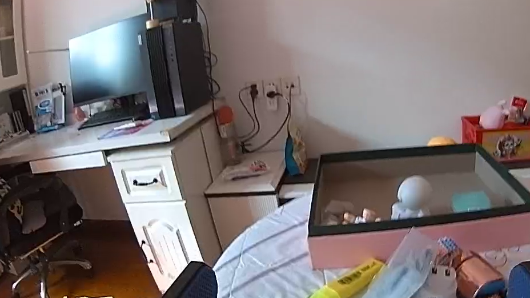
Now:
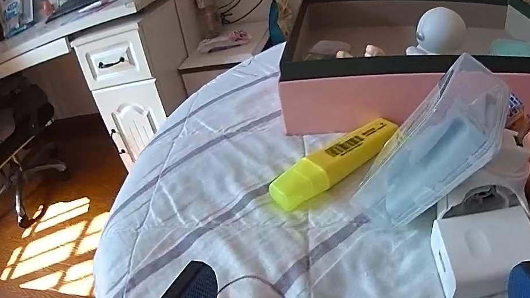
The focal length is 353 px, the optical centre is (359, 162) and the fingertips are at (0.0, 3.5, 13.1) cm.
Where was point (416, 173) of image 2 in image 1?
[388, 294]
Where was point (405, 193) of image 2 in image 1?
out of view
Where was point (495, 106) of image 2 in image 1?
[431, 255]
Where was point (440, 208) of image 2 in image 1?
out of view
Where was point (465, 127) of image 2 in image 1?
[410, 270]
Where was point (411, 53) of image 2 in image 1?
[394, 212]
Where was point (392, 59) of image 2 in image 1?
[379, 222]
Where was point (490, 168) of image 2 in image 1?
[428, 289]
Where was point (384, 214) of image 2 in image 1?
out of view
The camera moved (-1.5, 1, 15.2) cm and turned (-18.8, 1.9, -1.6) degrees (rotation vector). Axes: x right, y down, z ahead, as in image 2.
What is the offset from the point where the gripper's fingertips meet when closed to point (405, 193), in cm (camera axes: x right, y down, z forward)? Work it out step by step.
Same point in image 1: out of view, so can't triangulate
Depth ~ 17.0 cm
Right of the camera = (x - centre x) * depth / focal length = (405 - 359) * 17.0 / 353 = 2.2 cm
Down from the camera = (y - centre y) * depth / focal length = (193 - 162) * 17.0 / 353 = 1.5 cm
From the fingertips = (right, down, depth) - fingertips = (2.2, 1.5, 17.0) - (0.0, 3.5, 13.1) = (2.2, -2.0, 3.9) cm
Would the fingertips close on that exact spot? no
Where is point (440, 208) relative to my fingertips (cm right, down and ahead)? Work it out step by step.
Same point in image 1: out of view, so can't triangulate
Depth ~ 17.7 cm
Right of the camera = (x - centre x) * depth / focal length = (440 - 359) * 17.7 / 353 = 4.1 cm
Down from the camera = (y - centre y) * depth / focal length = (208 - 162) * 17.7 / 353 = 2.3 cm
From the fingertips = (right, down, depth) - fingertips = (4.1, 2.3, 17.7) - (0.0, 3.5, 13.1) = (4.1, -1.2, 4.6) cm
Would the fingertips close on that exact spot? no
